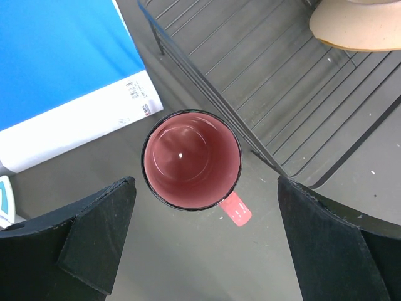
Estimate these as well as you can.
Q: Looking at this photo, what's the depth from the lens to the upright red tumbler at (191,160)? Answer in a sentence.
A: From the viewpoint of this photo, the upright red tumbler at (191,160) is 31.8 cm away.
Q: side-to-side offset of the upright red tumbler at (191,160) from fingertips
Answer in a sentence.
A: The lateral offset of the upright red tumbler at (191,160) from the gripper fingertips is 1.8 cm left.
